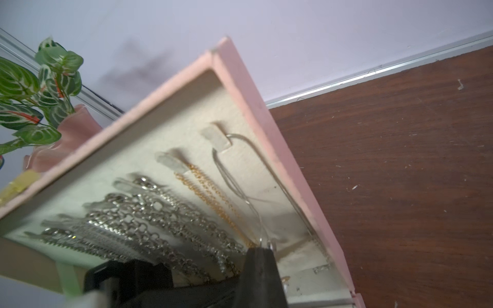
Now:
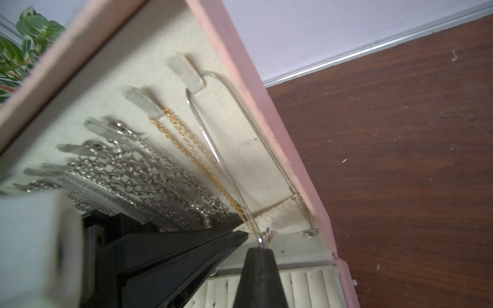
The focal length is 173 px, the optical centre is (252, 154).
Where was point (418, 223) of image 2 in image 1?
[435, 259]
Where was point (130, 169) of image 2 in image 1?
[149, 217]
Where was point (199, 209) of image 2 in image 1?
[213, 250]
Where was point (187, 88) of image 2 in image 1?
[214, 148]
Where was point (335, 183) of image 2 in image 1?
[346, 211]
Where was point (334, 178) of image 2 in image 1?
[345, 206]
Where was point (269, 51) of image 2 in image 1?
[275, 73]
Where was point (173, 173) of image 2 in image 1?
[191, 219]
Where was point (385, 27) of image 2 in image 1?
[389, 53]
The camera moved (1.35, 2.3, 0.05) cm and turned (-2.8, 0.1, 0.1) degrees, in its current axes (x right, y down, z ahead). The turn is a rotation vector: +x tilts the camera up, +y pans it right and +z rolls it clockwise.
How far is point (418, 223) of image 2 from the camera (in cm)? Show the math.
Same point in image 1: (435, 259)
Lens distortion: small, but non-square pixels can throw off triangulation
Depth ≈ 17.7 cm
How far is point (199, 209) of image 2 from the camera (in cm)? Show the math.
Same point in image 1: (213, 250)
Lens distortion: small, but non-square pixels can throw off triangulation
Depth ≈ 14.3 cm
